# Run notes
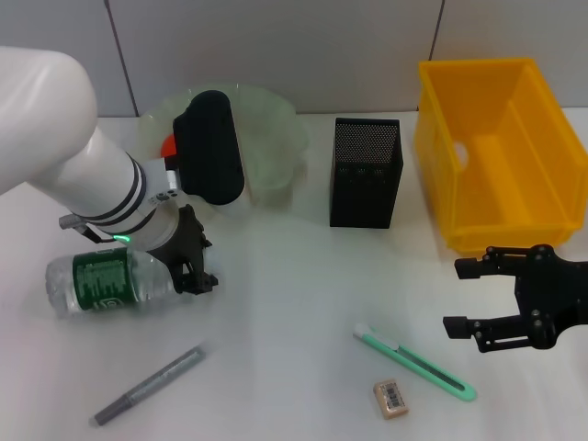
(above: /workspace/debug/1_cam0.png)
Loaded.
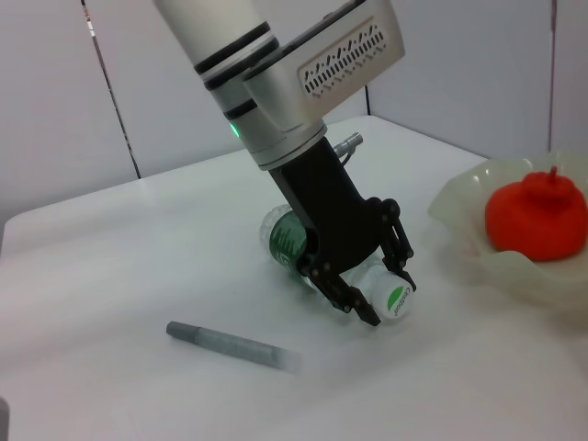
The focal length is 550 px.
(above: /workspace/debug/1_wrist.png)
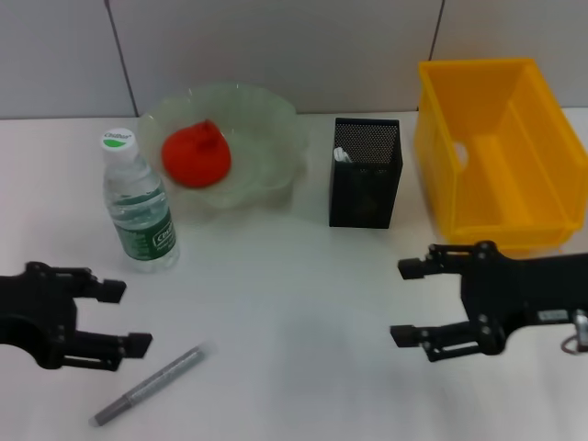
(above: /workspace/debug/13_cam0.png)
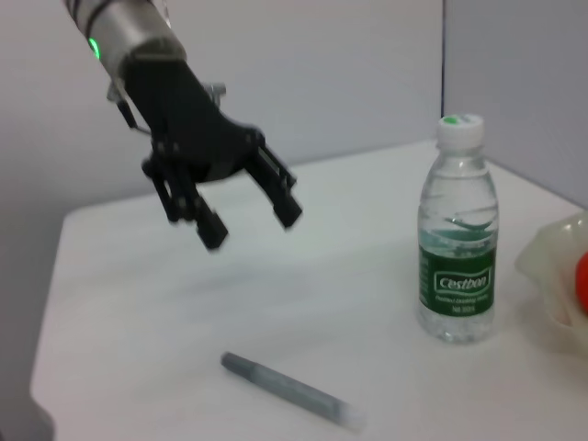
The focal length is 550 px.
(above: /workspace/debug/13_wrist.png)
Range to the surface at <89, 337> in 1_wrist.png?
about 50.3 cm
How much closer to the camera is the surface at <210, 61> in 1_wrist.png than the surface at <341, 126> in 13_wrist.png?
54.2 cm
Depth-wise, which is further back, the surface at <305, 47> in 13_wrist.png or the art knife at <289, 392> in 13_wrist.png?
the surface at <305, 47> in 13_wrist.png
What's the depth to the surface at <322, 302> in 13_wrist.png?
about 52.9 cm
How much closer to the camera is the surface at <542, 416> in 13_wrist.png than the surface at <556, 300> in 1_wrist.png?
5.7 cm
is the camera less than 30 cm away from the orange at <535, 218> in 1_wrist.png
no
